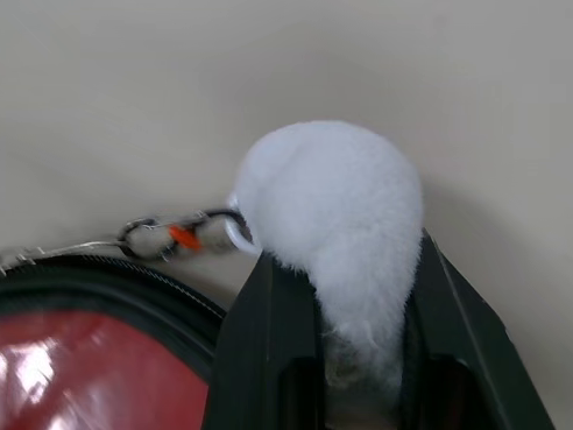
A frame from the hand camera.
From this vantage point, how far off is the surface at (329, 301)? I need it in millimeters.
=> 65 millimeters
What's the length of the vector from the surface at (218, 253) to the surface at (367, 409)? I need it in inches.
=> 2.7 inches
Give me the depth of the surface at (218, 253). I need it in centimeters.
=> 12.9 centimeters
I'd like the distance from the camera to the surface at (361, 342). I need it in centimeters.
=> 6.4 centimeters
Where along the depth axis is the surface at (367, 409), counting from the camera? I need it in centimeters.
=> 6.9 centimeters
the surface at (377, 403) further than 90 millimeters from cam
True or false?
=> false
